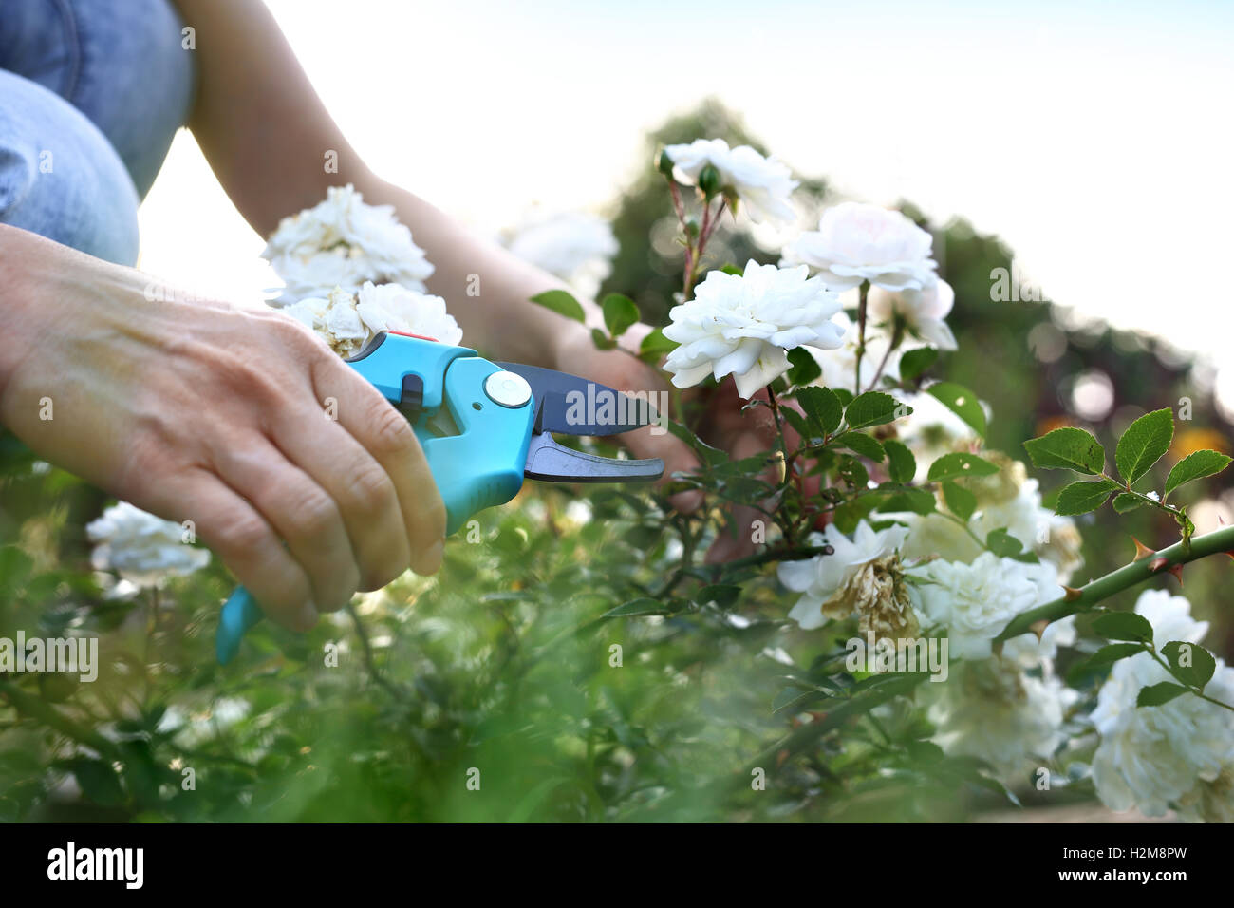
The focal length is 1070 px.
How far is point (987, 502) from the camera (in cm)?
53.6
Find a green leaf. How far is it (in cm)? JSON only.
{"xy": [1068, 451], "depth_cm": 40.8}
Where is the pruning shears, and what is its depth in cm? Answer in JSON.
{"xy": [482, 435], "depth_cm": 40.4}
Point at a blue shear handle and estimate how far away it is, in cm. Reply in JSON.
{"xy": [449, 456], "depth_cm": 39.9}
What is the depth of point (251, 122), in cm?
64.3
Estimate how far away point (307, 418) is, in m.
0.361
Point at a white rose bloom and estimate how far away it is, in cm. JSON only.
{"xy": [749, 325], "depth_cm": 39.5}
